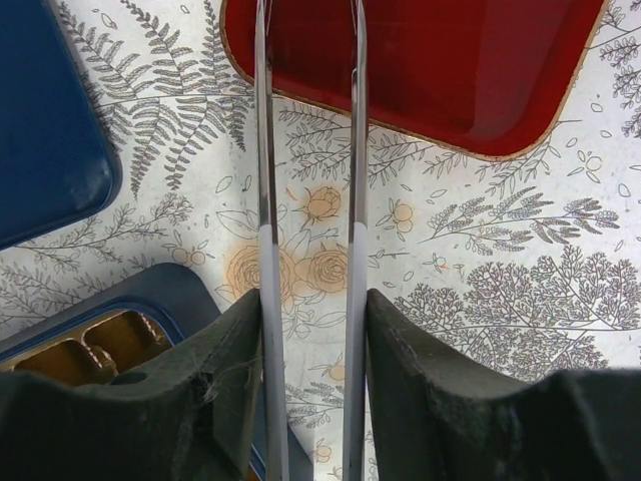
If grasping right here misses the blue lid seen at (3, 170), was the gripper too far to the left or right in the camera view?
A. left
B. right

B

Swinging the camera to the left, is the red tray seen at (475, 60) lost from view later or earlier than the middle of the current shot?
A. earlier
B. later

A

